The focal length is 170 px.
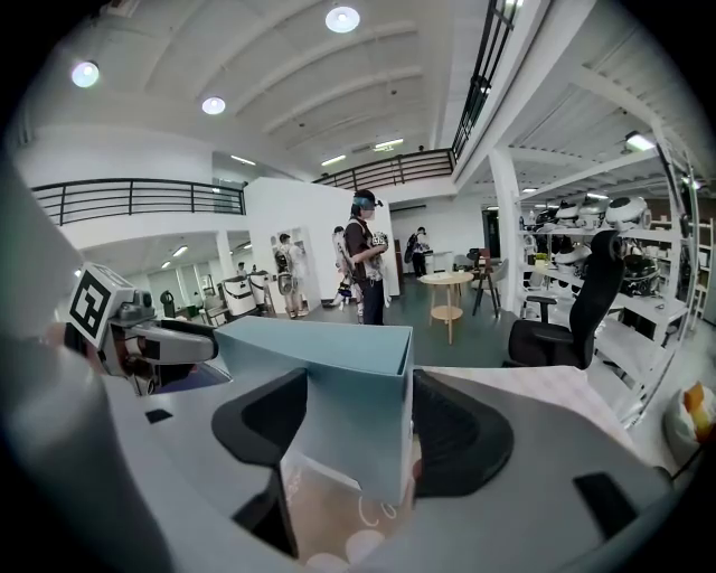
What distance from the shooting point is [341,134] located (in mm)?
5208

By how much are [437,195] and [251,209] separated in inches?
199.77

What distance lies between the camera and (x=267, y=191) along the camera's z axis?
12.100ft

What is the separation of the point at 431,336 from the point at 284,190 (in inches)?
167.68

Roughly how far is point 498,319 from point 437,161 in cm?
434.1

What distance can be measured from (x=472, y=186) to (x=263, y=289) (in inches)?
238.76

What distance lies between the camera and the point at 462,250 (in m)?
4.82

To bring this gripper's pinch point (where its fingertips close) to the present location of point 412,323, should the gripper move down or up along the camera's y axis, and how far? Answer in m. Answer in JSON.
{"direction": "down", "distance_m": 0.459}

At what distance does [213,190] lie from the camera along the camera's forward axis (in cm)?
346.9

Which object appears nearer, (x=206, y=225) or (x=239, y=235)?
(x=206, y=225)

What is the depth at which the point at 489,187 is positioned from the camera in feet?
11.46

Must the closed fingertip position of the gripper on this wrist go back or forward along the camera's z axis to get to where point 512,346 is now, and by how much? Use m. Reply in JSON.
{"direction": "forward", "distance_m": 0.743}

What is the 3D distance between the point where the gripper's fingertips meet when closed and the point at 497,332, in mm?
2247

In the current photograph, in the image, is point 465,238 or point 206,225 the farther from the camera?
point 465,238

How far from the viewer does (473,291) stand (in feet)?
10.12

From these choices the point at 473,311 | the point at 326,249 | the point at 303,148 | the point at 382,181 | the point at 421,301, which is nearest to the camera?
the point at 473,311

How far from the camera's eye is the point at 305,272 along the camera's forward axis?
359.9 centimetres

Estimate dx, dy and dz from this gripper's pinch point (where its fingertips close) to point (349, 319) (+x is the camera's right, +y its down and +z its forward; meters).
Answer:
(-0.161, 0.484, 2.729)

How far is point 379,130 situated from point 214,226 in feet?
21.80

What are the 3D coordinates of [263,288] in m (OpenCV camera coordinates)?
(-2.385, 0.006, 3.877)

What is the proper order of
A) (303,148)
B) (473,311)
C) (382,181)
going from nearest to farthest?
(473,311)
(382,181)
(303,148)

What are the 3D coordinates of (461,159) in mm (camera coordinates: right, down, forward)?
(2011, -2537, 2562)

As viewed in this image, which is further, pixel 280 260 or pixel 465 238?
pixel 465 238

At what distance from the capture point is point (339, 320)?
284.8cm

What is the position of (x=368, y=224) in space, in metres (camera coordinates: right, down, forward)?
(0.182, -1.270, 3.255)

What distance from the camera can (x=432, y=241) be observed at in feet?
16.40

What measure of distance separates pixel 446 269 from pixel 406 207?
235.1 centimetres
